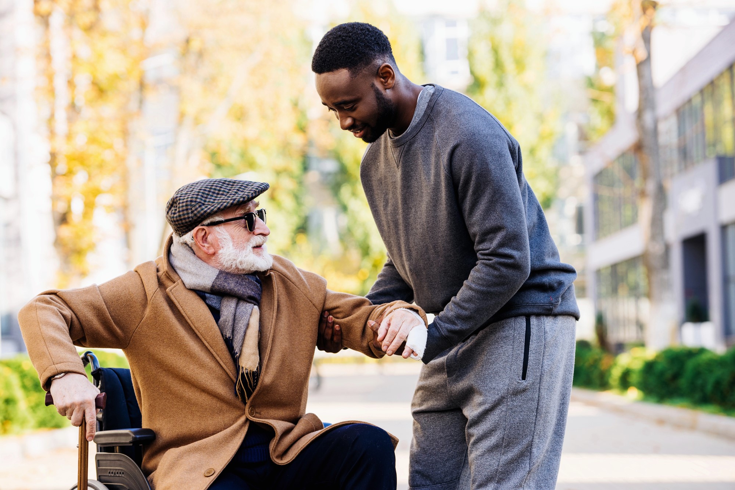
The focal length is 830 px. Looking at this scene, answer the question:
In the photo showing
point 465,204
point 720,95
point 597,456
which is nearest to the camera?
point 465,204

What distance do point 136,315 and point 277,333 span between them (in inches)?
20.0

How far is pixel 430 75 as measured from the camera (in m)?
38.2

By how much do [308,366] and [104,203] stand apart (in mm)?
11744

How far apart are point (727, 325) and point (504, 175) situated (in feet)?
67.3

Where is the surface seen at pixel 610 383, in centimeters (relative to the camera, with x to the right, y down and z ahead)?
(419, 238, 1430)

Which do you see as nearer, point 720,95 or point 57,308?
point 57,308

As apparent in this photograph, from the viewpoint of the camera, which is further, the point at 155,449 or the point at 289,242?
the point at 289,242

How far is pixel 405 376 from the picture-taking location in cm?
2192

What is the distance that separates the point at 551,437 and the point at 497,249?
74cm

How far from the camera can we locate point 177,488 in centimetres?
272

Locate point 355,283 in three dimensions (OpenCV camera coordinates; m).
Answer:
(-0.47, 1.52, 32.44)

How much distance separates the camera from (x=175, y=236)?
127 inches

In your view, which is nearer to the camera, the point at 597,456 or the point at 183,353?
the point at 183,353

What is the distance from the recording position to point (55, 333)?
2.70 m

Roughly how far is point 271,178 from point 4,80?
22.1 m

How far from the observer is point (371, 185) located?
3082mm

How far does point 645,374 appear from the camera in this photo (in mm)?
12352

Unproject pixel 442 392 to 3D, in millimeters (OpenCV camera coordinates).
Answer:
(270, 534, 3000)

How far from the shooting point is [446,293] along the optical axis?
2844 mm

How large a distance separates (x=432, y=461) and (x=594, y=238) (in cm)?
3536

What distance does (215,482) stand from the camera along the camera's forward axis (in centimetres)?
278

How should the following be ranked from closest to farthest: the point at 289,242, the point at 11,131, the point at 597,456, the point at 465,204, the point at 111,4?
the point at 465,204 → the point at 597,456 → the point at 111,4 → the point at 11,131 → the point at 289,242
